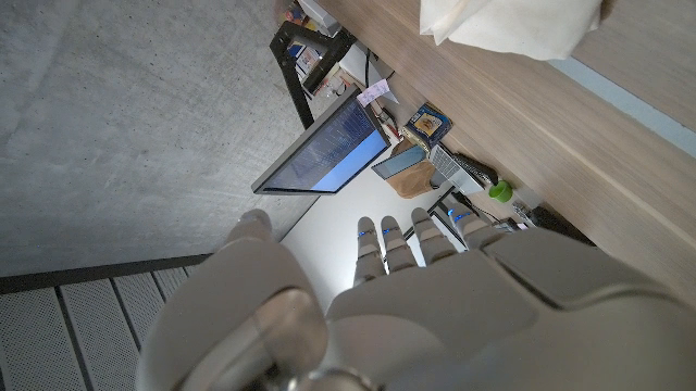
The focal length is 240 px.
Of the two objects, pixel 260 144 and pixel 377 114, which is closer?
pixel 377 114

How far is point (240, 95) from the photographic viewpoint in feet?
3.77

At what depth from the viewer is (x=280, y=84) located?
125.5 centimetres

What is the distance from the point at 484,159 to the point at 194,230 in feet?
5.55

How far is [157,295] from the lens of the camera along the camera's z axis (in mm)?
1401

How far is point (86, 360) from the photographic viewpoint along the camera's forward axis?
1022 mm

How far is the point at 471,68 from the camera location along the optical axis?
11.97 inches

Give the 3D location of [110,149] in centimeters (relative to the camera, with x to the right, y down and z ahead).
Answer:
(-93.5, -21.0, 94.4)

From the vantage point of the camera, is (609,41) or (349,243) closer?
(609,41)

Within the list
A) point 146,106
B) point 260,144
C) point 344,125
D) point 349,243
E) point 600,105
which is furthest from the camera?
point 349,243

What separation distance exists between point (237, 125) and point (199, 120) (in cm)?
18.7

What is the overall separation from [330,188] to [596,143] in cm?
93.1

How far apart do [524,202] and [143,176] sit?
4.866ft

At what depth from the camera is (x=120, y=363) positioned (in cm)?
108.7

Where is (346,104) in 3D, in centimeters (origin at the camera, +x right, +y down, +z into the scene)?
(-0.7, -22.7, 57.9)

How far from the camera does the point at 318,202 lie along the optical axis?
2.52 m

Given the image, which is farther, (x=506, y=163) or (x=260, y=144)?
(x=260, y=144)

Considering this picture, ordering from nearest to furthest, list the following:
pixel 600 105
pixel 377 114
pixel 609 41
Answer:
pixel 609 41, pixel 600 105, pixel 377 114

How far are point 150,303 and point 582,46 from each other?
6.033 ft

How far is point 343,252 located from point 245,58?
1.70 meters

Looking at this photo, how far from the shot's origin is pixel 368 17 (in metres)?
0.43

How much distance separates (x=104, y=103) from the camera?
83.7cm

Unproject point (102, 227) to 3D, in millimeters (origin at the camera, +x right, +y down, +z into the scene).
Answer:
(-1173, 88, 1147)
